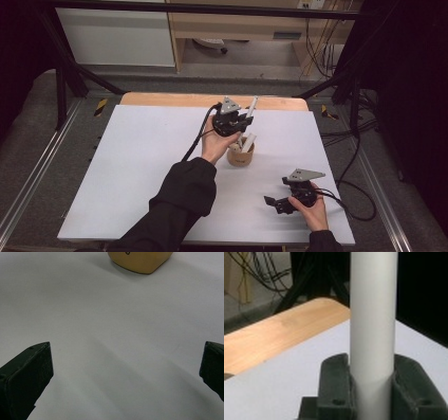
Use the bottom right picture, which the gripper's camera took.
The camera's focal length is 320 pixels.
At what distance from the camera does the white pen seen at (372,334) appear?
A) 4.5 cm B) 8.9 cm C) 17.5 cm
B
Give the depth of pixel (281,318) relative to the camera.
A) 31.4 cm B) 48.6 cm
B
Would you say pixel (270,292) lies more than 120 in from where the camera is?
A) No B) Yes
A
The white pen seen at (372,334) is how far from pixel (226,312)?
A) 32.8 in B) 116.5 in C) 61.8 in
C
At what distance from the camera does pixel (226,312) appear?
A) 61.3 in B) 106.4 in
A
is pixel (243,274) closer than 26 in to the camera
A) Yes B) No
B
